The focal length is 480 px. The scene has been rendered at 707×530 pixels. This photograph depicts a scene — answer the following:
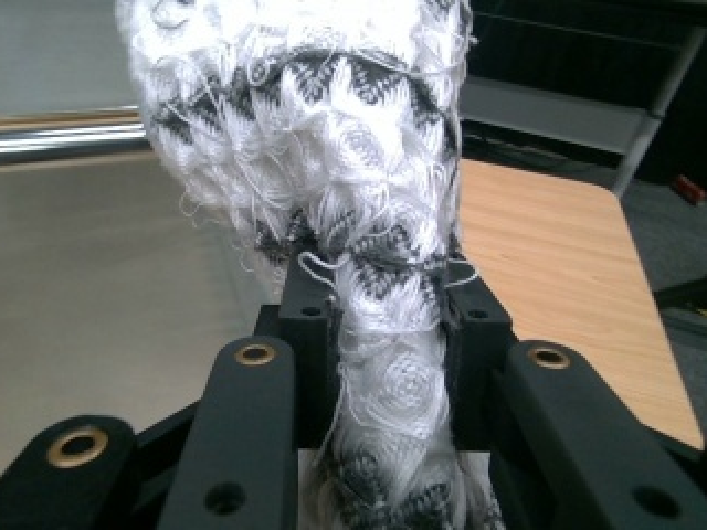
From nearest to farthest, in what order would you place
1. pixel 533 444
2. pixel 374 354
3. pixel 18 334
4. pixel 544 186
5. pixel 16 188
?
pixel 533 444 → pixel 374 354 → pixel 18 334 → pixel 16 188 → pixel 544 186

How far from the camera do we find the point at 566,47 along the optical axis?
161.8 centimetres

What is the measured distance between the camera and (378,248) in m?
0.086

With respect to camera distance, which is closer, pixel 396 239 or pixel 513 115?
pixel 396 239

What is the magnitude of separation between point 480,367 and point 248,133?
6.0 centimetres

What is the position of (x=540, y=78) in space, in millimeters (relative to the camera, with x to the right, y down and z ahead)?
(653, -655, 1704)

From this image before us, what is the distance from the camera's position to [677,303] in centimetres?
125.6

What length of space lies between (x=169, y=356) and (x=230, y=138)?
0.788 feet

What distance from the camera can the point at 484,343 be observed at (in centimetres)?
7.9

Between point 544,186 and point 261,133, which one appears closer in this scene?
point 261,133

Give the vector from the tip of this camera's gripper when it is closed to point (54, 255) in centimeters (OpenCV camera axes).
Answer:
(-23.6, -1.4, 24.8)

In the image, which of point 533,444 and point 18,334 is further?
point 18,334

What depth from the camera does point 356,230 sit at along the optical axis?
0.283ft

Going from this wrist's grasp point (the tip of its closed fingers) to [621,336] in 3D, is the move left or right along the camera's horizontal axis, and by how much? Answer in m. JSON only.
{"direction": "right", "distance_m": 0.190}

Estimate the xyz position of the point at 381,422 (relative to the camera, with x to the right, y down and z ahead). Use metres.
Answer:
(0.005, 0.027, 0.081)

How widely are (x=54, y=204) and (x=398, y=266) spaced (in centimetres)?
43.0

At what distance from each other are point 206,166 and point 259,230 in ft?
0.056

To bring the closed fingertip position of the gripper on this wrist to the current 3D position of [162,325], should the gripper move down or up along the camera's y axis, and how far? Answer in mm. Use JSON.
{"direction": "down", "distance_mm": 34}

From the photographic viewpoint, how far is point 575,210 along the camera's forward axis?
0.491 meters

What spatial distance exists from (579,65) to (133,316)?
1.725 m

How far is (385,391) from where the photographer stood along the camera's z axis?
0.269 feet

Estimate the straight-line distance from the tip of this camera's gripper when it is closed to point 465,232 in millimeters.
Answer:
343

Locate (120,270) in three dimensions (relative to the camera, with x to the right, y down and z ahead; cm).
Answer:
(-17.6, 0.4, 35.5)

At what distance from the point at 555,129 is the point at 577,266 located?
4.454 ft

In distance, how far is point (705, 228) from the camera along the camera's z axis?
68.05 inches

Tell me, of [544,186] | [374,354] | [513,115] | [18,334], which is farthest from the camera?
[513,115]

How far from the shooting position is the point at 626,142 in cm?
155.7
